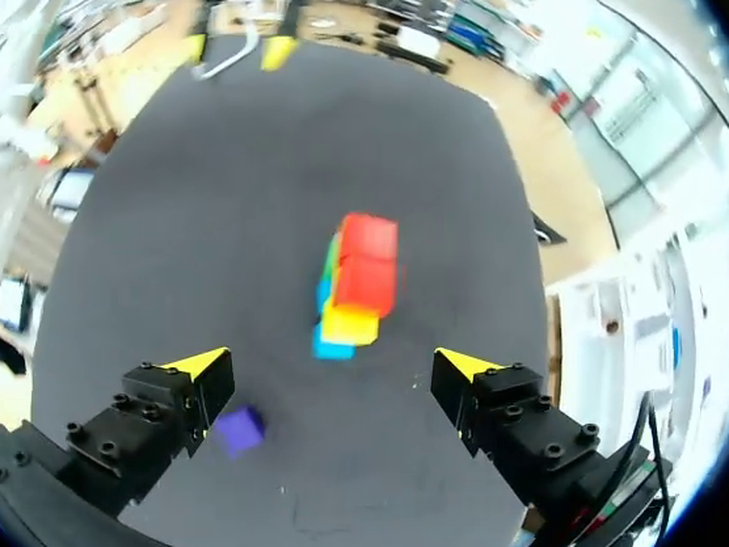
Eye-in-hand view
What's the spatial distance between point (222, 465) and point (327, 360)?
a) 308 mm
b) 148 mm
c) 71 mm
b) 148 mm

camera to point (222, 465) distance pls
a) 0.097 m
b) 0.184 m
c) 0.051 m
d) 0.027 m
b) 0.184 m

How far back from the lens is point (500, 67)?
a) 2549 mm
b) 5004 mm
a) 2549 mm

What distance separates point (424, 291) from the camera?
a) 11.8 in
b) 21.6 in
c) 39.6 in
a) 11.8 in

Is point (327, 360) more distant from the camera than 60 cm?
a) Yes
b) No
b) No

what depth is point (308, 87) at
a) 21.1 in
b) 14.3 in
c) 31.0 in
b) 14.3 in

